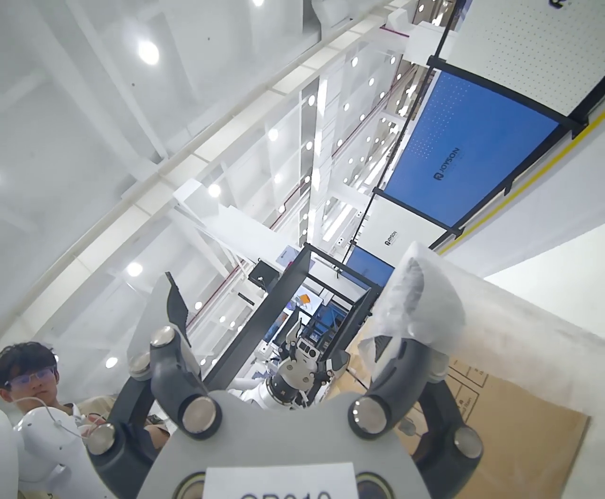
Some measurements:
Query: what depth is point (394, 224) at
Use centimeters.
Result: Estimated at 318.7 centimeters.
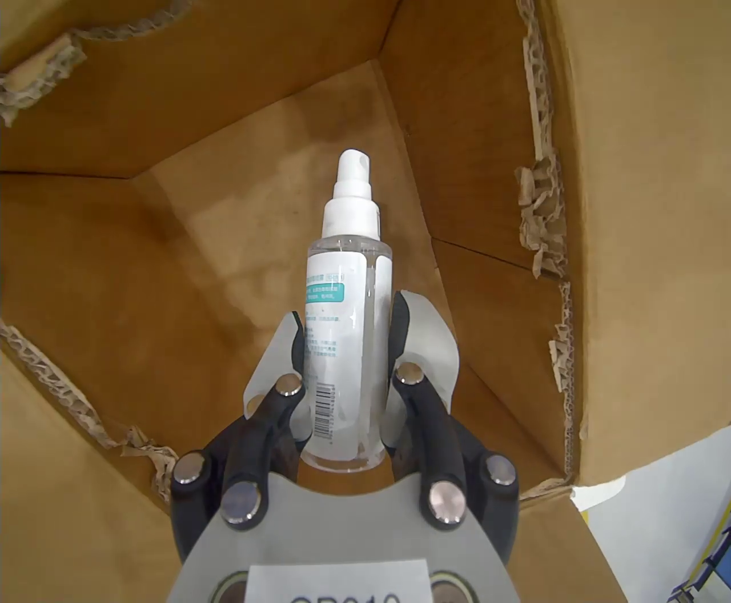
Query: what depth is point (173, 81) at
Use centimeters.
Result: Estimated at 12.4 centimeters.
